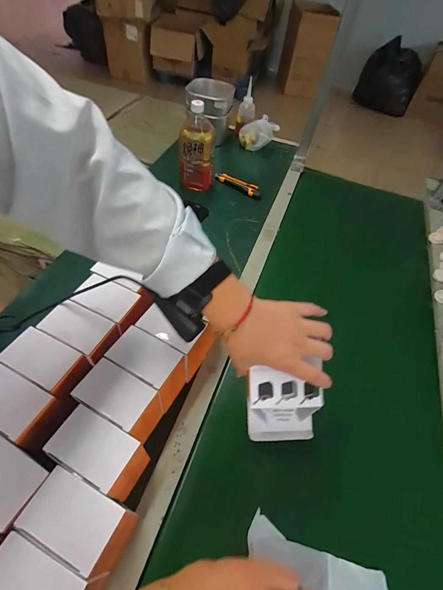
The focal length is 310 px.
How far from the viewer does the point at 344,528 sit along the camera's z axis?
490 millimetres

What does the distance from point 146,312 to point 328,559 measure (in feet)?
1.318

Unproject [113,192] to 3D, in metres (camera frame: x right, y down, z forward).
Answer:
(-0.104, -0.099, 0.298)

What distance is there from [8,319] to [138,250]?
13.48 inches

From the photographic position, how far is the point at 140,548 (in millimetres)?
399

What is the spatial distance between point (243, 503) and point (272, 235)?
595 millimetres

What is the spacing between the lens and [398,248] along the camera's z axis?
2.889 ft

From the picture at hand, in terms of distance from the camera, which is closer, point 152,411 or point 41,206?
point 41,206

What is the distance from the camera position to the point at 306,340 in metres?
0.389

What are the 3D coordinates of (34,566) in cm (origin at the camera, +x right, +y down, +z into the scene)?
(-18.5, 26.9, 30.7)

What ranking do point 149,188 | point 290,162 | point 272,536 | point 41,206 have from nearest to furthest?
point 41,206
point 149,188
point 272,536
point 290,162

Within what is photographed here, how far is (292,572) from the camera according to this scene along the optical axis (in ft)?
1.091

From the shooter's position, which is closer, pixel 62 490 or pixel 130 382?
pixel 62 490

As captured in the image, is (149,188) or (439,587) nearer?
(149,188)

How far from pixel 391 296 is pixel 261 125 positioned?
687mm

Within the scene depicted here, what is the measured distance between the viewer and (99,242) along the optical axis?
1.058ft

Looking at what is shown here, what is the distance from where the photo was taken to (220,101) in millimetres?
936

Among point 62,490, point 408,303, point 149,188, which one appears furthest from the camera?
point 408,303

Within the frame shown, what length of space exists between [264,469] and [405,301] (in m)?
0.688

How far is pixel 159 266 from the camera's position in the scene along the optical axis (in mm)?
324

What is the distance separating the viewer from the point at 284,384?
412mm

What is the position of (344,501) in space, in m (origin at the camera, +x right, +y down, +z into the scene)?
(0.202, 0.340, 0.509)

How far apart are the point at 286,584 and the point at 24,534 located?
277 millimetres
